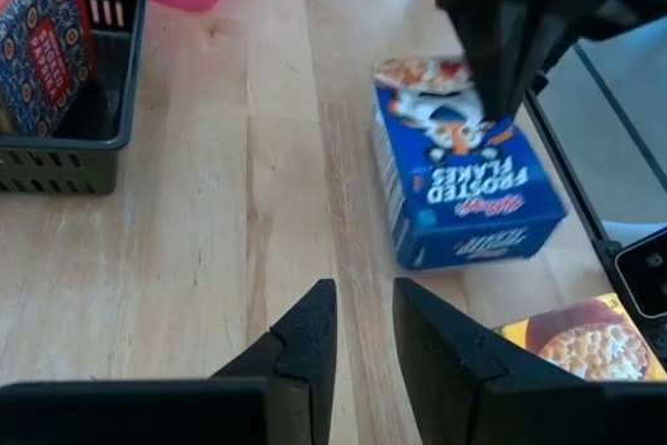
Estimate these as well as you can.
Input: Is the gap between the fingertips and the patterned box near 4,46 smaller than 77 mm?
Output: No
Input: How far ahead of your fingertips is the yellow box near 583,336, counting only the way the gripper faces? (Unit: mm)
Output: 55 mm
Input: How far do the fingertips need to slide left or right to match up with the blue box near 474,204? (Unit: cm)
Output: 6.0 cm to the right
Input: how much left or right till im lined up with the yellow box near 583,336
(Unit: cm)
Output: 10.4 cm to the right
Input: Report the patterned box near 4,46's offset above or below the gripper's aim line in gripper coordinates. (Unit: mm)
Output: 65 mm up
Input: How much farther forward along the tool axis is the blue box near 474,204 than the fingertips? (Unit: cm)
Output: 8.7 cm
